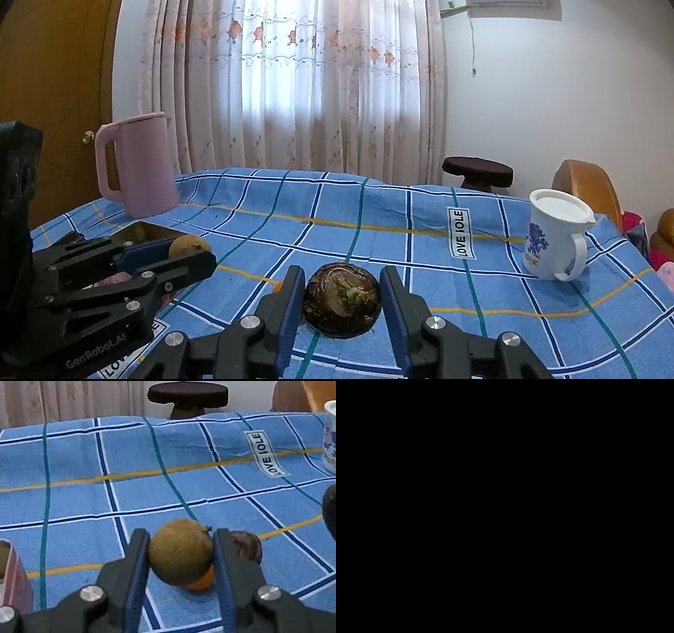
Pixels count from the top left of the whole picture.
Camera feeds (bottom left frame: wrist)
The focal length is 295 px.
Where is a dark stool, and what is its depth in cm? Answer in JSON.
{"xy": [188, 395], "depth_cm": 202.8}
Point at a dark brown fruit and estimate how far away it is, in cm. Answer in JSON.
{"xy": [247, 546], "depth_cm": 22.3}
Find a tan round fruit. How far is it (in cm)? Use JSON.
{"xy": [180, 551], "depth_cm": 10.6}
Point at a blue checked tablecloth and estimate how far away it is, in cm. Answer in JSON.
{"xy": [74, 481], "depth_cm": 36.5}
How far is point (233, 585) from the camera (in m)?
0.084
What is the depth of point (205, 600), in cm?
20.4
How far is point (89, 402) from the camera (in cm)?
186.0
